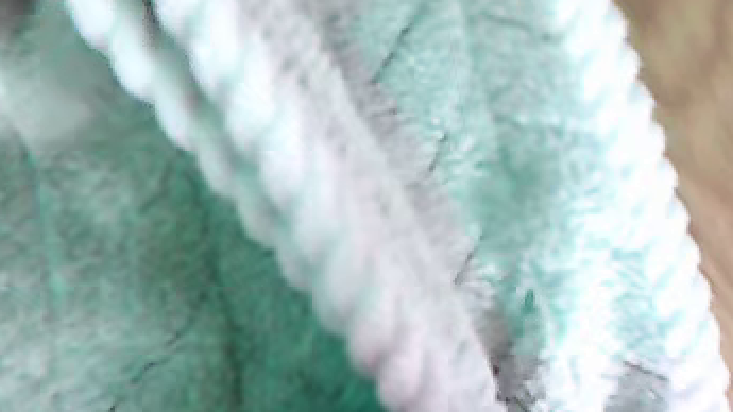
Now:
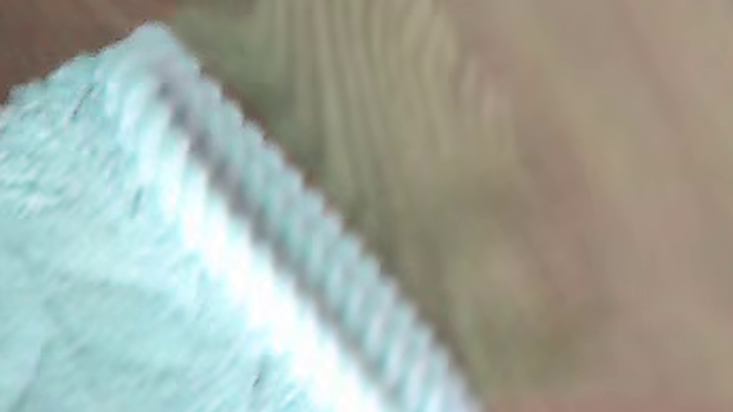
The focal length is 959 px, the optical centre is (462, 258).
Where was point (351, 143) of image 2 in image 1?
out of view
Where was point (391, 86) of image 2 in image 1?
out of view
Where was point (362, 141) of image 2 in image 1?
out of view
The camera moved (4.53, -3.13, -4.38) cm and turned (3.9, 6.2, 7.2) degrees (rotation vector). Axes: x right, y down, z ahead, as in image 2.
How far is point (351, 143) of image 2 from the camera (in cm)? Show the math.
Match in image 1: out of view, so can't triangulate
Depth ≈ 21.7 cm
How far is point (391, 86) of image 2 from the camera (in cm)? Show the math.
Match in image 1: out of view, so can't triangulate
Depth ≈ 22.1 cm
